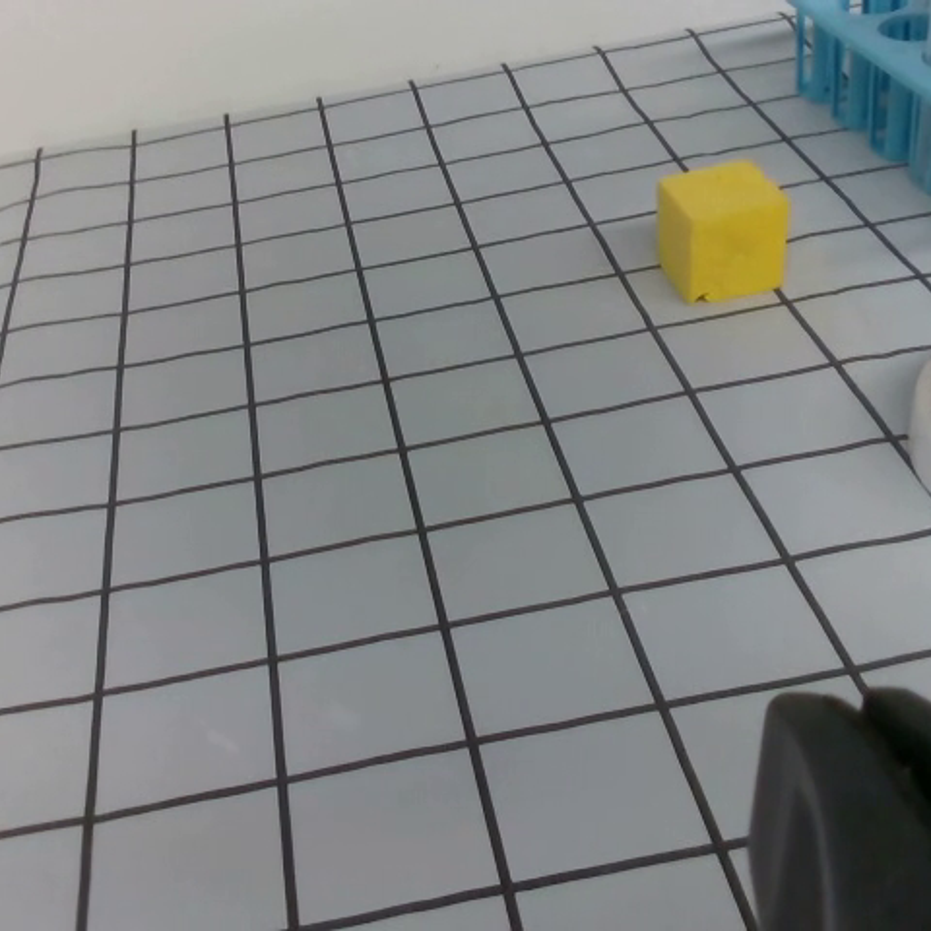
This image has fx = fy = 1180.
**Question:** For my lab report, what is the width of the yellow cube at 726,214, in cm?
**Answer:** The true width of the yellow cube at 726,214 is 4.9 centimetres.

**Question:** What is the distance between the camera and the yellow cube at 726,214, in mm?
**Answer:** From the viewpoint of this photo, the yellow cube at 726,214 is 417 millimetres away.

